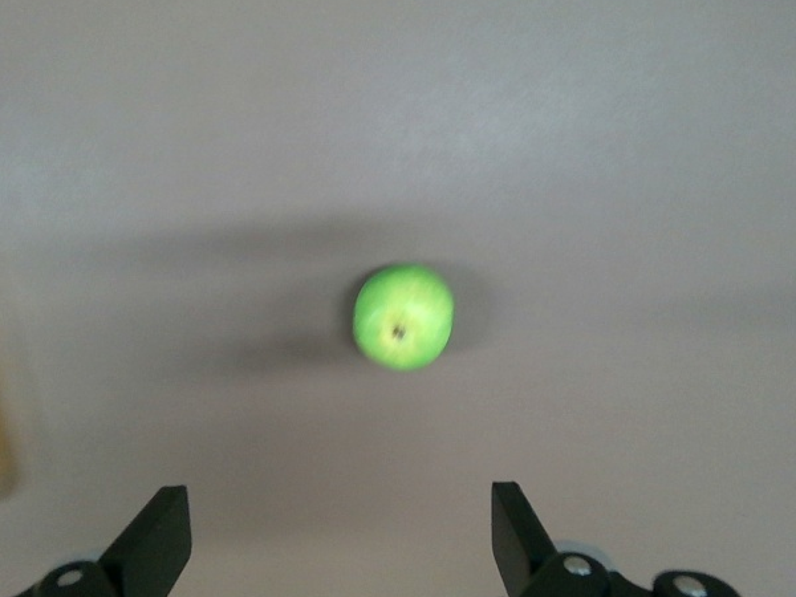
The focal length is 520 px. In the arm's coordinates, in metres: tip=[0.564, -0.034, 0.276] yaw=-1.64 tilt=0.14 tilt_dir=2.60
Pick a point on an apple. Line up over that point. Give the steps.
Apple: pixel (405, 303)
Spot straight below the gripper: (375, 316)
Offset right in the image: about 0.021 m
Offset up in the image: about 0.010 m
Image right, in the arm's axes = (cos(yaw), sin(yaw)) = (cos(-1.64), sin(-1.64)) = (-0.069, -0.998)
Image up, in the arm's axes = (-sin(yaw), cos(yaw)) = (0.998, -0.069)
Move = offset right * image right + offset up * image up = 0.021 * (-0.069, -0.998) + 0.010 * (0.998, -0.069) = (0.009, -0.022) m
Goal = tip + move = (0.564, -0.034) + (0.009, -0.022) = (0.573, -0.056) m
Distance to move = sqrt(0.009^2 + (-0.022)^2) = 0.024 m
Lined up before the move (within 0.02 m)? 0.024 >= 0.02, so no
